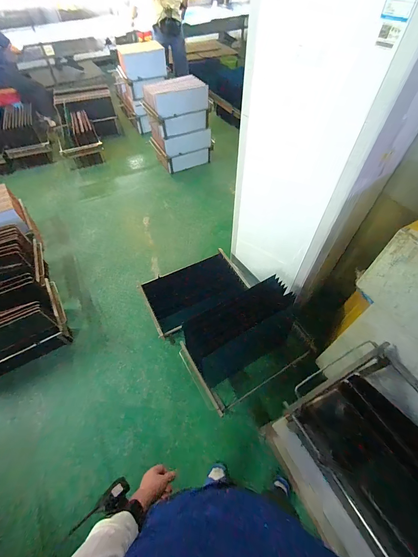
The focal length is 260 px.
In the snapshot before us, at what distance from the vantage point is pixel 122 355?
1596 millimetres

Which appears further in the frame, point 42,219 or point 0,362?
point 42,219

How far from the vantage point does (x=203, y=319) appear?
160.0 cm

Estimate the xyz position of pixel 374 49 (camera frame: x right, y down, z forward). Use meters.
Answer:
(0.422, -0.582, 0.651)

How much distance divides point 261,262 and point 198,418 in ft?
3.122

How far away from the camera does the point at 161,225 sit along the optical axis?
2.339 metres

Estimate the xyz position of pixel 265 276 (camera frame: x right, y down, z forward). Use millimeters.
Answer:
(350, -15, 1598)

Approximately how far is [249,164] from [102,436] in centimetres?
157.6

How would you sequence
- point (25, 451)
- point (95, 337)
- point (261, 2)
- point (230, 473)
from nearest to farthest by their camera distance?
point (261, 2) → point (230, 473) → point (25, 451) → point (95, 337)

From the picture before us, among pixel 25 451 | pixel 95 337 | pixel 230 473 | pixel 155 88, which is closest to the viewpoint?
pixel 230 473

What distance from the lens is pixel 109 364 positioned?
1.546 m

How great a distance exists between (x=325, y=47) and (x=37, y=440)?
6.702 ft

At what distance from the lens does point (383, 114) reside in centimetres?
70.6

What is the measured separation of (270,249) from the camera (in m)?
1.466

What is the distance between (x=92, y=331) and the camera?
168.5 centimetres

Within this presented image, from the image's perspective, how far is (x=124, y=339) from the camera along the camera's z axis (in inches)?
65.63

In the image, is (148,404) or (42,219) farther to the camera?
(42,219)

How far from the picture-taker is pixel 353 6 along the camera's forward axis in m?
0.640

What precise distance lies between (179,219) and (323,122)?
1.655 metres

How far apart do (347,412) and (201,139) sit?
2.651 metres

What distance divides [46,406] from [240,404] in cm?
107.1

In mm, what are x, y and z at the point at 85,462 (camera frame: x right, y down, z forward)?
(-621, 922, 1284)

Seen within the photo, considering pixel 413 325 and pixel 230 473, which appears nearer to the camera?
pixel 413 325
